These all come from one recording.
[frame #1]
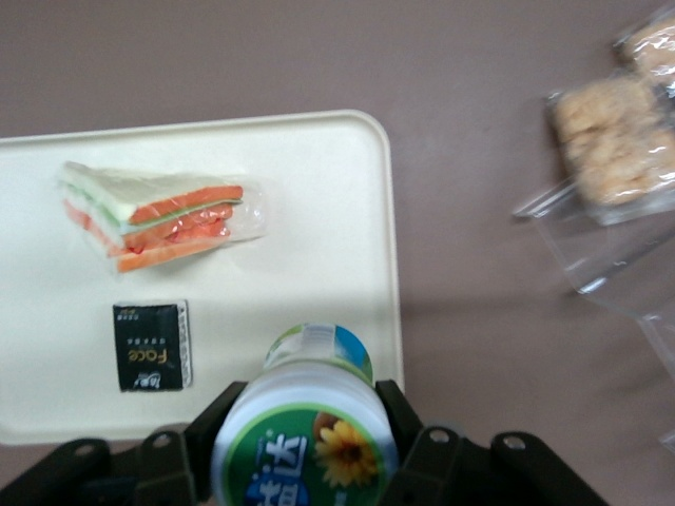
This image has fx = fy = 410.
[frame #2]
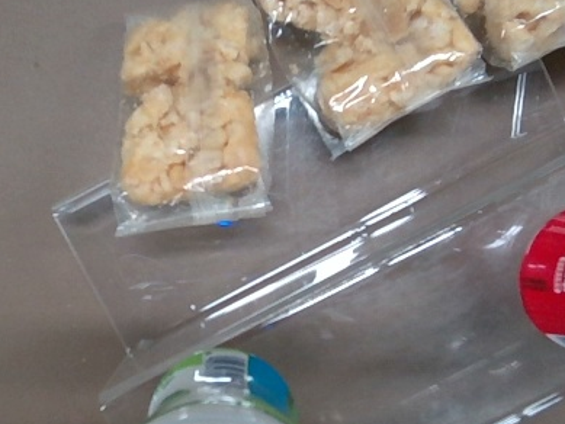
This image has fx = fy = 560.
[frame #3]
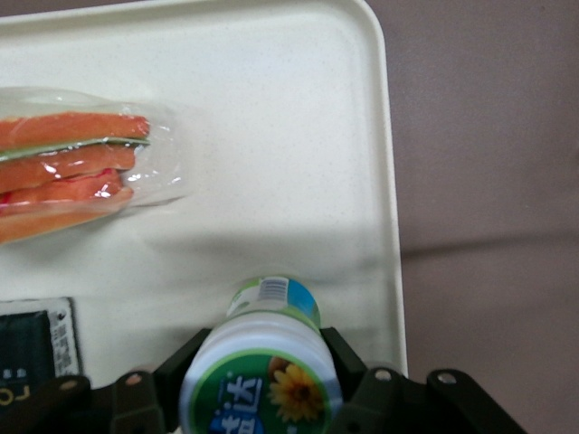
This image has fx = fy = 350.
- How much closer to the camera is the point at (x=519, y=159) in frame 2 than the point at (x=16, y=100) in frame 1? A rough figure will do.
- 60 millimeters
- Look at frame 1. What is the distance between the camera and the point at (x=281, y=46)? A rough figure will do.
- 339 millimeters
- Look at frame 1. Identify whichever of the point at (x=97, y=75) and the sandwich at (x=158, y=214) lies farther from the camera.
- the point at (x=97, y=75)
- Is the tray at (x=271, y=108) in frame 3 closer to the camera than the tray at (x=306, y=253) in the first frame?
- yes
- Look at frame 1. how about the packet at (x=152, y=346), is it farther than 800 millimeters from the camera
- no
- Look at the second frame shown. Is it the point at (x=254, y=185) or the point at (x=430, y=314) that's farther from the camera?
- the point at (x=430, y=314)
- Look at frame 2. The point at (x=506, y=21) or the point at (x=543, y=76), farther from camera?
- the point at (x=543, y=76)
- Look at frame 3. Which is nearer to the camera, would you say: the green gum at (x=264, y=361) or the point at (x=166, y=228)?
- the green gum at (x=264, y=361)
